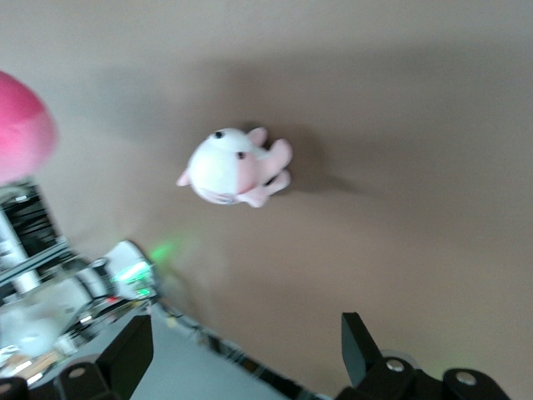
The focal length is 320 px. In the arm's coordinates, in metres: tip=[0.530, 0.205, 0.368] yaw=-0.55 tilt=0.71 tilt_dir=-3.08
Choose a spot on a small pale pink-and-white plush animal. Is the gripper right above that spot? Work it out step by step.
Small pale pink-and-white plush animal: pixel (236, 167)
Where the gripper would land: (415, 135)
Gap right in the image ≈ -0.200 m
Gap up in the image ≈ -0.044 m
Image right, in the arm's axes = (cos(yaw), sin(yaw)) = (cos(-0.55), sin(-0.55)) = (0.853, -0.523)
Image up, in the arm's axes = (-sin(yaw), cos(yaw)) = (0.523, 0.853)
Move = gap right × image right + gap up × image up = -0.200 × (0.853, -0.523) + (-0.044) × (0.523, 0.853) = (-0.194, 0.067) m
Target = tip + move = (0.530, 0.205) + (-0.194, 0.067) = (0.336, 0.272) m
Distance to move = √((-0.194)² + 0.067²) = 0.205 m
Lined up (within 0.02 m)? 0.205 ≥ 0.02, so no
